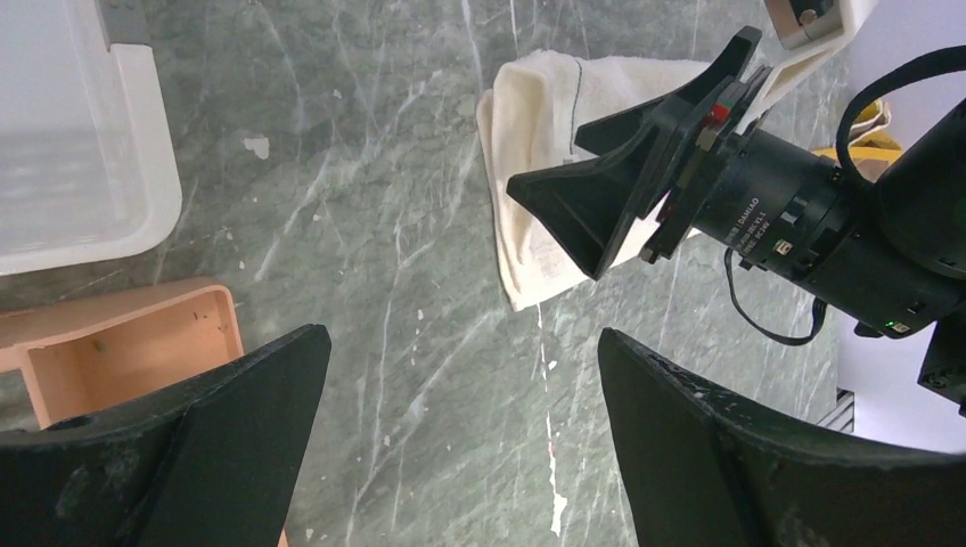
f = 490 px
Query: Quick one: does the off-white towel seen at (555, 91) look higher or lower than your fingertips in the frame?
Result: Higher.
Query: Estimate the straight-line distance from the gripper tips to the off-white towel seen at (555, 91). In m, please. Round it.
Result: 0.27 m.
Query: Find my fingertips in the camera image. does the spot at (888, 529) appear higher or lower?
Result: Lower.
